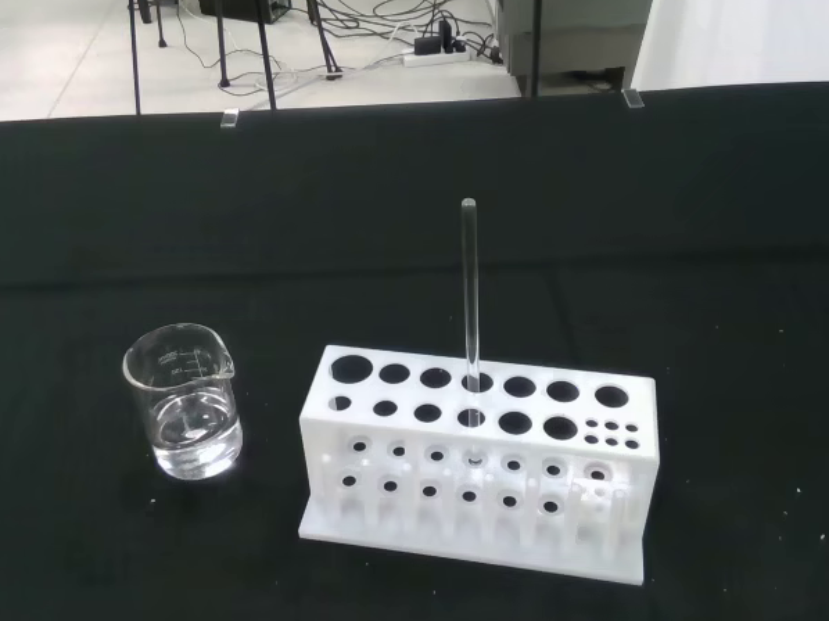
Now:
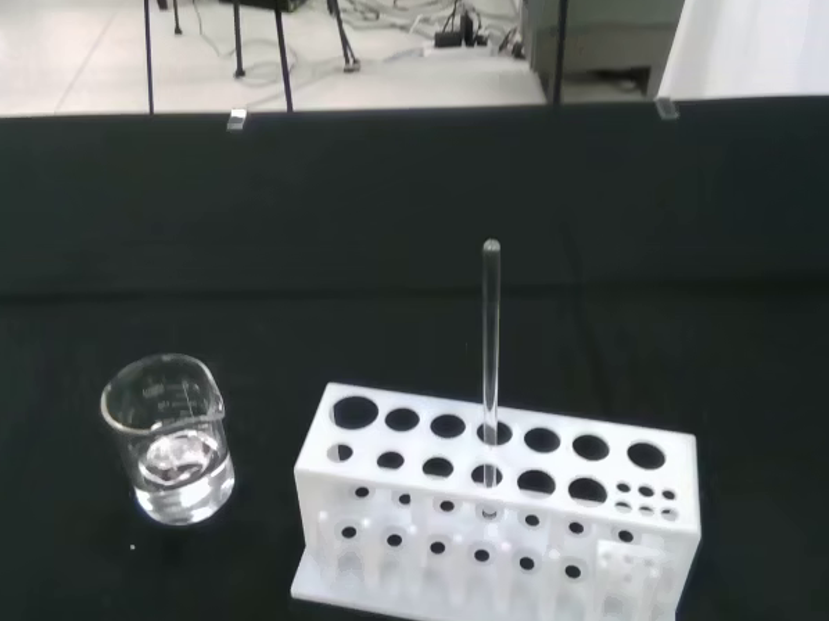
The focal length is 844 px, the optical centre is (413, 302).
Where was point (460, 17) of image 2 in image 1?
[439, 23]
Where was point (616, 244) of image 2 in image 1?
[587, 223]
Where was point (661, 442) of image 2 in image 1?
[625, 385]
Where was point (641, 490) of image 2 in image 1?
[607, 424]
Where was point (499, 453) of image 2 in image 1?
[482, 399]
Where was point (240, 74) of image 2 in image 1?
[224, 83]
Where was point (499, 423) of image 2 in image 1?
[481, 374]
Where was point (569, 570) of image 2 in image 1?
[547, 505]
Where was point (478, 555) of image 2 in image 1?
[466, 495]
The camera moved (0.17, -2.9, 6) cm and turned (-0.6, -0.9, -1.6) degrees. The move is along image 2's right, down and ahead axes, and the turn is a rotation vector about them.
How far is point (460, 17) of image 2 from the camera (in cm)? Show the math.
Match in image 1: (439, 23)
Lens distortion: small
Corrected for the turn = (439, 23) rotated by (0.6, 0.9, 1.6) degrees = (460, 14)
Shift in y = 14 - 17 = -3 px, too small to triangulate
Depth by eye ≈ 295.6 cm
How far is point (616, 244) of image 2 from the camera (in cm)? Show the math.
Match in image 1: (587, 223)
Lens distortion: small
Corrected for the turn = (587, 223) rotated by (0.6, 0.9, 1.6) degrees = (603, 219)
Shift in y = 219 - 244 = -25 px
Pixels from centre = 219 - 302 = -83 px
Depth = (focal length * move down - pixels from centre * move ahead) / shift = (844 * (-2.9) - (-83) * 6) / (-25) = (-2447.6 - (-498)) / (-25) = -1949.6 / (-25) = 78.0 cm
